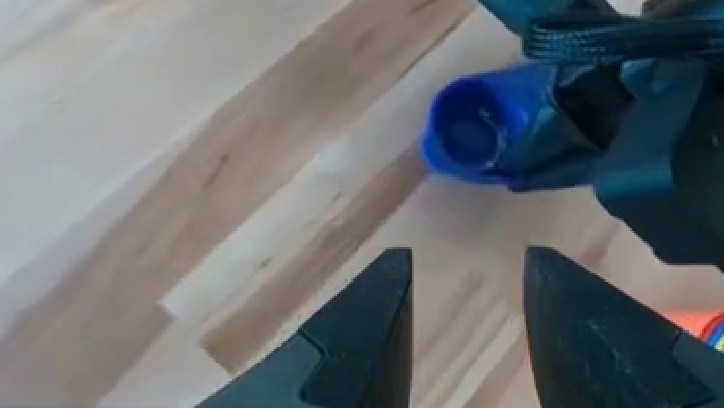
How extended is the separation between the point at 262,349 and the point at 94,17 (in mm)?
156

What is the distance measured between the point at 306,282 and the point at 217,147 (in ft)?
0.230

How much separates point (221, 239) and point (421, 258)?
0.092m

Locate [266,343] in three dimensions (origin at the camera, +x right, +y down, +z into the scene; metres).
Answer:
(-0.040, 0.058, 0.287)

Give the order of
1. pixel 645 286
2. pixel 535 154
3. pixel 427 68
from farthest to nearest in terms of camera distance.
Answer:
pixel 645 286
pixel 427 68
pixel 535 154

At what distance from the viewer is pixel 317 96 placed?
30.8 cm

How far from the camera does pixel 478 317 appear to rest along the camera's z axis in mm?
321

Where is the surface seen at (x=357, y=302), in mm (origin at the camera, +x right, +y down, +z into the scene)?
(0, 12, 83)

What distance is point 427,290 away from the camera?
1.029 ft

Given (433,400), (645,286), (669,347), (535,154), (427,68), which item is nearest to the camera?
(669,347)

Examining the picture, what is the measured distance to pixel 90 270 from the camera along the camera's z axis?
26.9 cm

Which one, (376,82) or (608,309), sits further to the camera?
(376,82)

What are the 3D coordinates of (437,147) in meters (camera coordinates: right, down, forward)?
(0.036, -0.027, 0.312)

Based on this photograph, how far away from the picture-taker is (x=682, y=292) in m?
0.364

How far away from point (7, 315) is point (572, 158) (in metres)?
0.230

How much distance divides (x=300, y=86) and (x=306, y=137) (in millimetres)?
24

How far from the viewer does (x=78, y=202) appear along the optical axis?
270 millimetres

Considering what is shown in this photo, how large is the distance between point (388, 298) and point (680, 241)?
0.448 ft

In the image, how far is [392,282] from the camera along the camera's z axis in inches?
3.57

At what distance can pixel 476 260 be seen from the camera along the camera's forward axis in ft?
1.063

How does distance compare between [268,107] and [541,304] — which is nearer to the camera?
[541,304]

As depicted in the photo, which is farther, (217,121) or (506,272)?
(506,272)

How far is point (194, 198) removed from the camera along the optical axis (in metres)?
0.285
